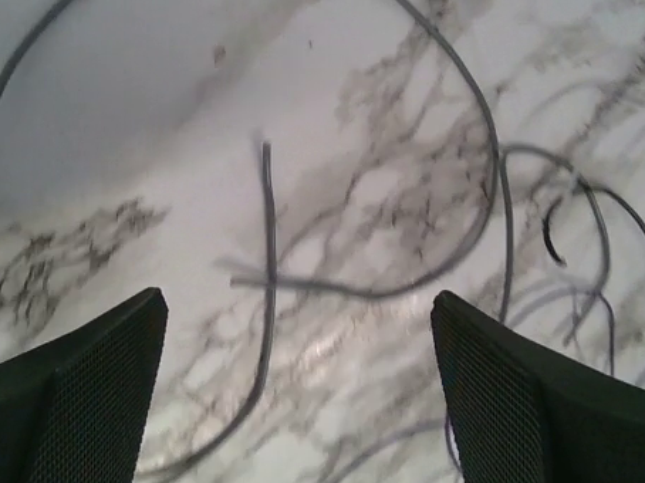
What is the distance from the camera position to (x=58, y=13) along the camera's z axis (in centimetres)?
16.0

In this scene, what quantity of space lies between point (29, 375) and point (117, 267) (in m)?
0.102

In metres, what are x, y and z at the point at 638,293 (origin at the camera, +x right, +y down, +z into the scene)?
(0.171, 0.028, 0.306)

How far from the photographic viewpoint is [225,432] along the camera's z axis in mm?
215

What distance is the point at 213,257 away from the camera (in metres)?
0.198

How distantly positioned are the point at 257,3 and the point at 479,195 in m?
0.123

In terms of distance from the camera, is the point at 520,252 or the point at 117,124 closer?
the point at 117,124

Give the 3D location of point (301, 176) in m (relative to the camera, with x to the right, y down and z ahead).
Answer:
(-0.008, -0.024, 0.206)

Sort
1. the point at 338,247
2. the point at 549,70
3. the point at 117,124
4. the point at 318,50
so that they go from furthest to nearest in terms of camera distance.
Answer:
the point at 549,70, the point at 338,247, the point at 318,50, the point at 117,124

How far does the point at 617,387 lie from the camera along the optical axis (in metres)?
0.085

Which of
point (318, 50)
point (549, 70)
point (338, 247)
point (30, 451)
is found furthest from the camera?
point (549, 70)

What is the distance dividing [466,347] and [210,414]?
12.5 cm

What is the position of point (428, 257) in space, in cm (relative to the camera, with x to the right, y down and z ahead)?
(4.5, 0.7, 23.9)

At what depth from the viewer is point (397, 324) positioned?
0.240 m

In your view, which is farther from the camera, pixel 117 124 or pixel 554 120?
pixel 554 120

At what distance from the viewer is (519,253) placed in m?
0.261

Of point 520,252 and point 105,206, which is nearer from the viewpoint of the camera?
point 105,206

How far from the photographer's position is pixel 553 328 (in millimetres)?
283

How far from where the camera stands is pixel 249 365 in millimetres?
214

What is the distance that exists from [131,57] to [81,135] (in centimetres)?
2.9

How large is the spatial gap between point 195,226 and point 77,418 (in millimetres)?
107

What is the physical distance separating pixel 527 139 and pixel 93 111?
0.593 ft

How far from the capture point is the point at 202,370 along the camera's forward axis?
0.674 ft
